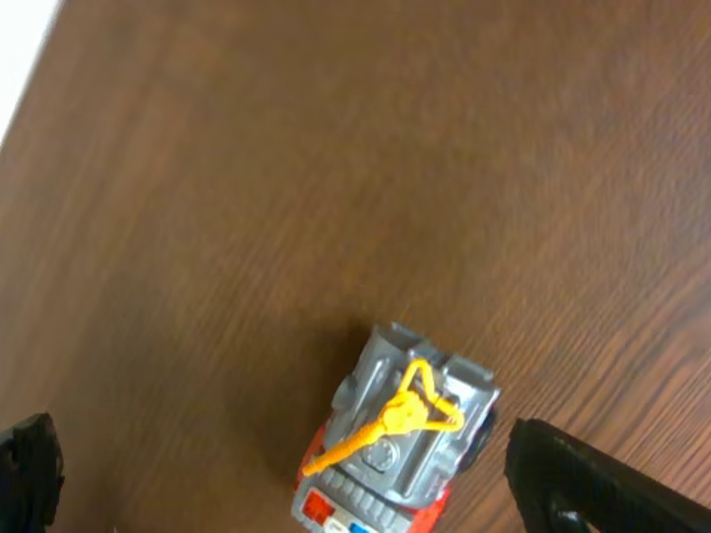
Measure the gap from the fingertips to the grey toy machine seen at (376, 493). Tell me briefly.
Looks like 9.5 centimeters.
